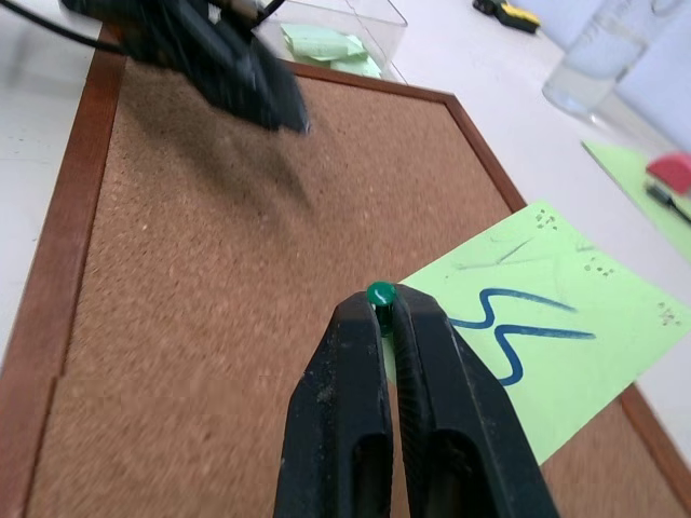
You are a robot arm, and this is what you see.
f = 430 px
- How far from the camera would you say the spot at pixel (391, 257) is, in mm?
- 228 millimeters
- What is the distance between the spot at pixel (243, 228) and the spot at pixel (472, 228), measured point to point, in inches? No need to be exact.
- 6 inches
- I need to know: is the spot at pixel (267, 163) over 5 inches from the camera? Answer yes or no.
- yes
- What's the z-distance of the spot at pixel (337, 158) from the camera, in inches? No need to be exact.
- 11 inches
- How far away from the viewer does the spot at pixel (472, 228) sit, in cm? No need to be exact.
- 27 centimeters
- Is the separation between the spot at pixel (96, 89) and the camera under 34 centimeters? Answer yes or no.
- yes
